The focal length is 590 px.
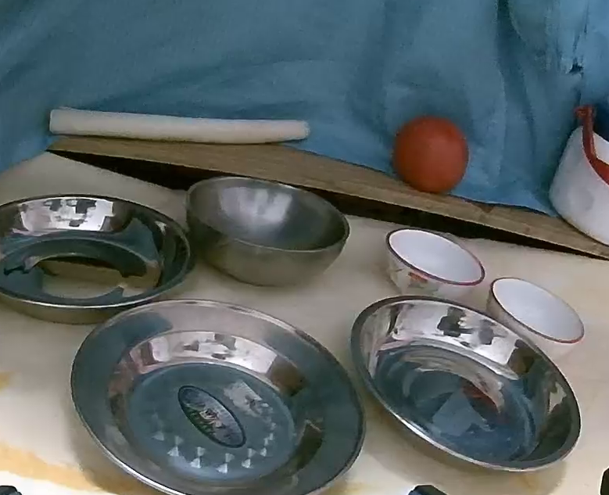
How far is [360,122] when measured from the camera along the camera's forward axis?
56.3cm

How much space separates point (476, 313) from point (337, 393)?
152 mm

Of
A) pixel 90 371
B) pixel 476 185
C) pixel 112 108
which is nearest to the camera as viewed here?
pixel 90 371

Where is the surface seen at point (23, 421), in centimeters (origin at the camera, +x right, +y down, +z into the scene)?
(-13.8, 8.4, 25.3)

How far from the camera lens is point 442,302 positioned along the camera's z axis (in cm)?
42.1

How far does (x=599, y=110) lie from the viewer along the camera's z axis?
0.526m

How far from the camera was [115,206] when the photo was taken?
16.64 inches

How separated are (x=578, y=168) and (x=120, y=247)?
43.7 cm

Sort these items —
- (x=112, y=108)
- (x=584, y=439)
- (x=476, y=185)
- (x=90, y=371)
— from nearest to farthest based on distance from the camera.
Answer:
(x=90, y=371) < (x=584, y=439) < (x=112, y=108) < (x=476, y=185)

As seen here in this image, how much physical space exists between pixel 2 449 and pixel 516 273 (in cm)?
48.2

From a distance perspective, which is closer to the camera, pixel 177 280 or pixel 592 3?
pixel 177 280

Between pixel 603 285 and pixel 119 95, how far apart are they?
49.9cm

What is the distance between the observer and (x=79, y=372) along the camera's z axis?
0.276 meters

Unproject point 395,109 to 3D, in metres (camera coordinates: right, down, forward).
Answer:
(0.089, -0.134, 0.546)

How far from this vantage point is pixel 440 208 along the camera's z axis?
52.1cm

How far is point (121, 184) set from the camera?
0.494 meters

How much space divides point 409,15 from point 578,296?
31.4 cm

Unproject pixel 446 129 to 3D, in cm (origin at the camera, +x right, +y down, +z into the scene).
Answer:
(13.0, -10.9, 51.2)

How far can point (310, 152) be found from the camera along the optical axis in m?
0.545

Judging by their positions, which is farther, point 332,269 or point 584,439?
point 332,269

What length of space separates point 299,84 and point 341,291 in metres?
0.211

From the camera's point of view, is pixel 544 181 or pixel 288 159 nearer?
pixel 288 159

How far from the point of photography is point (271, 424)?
0.312 meters
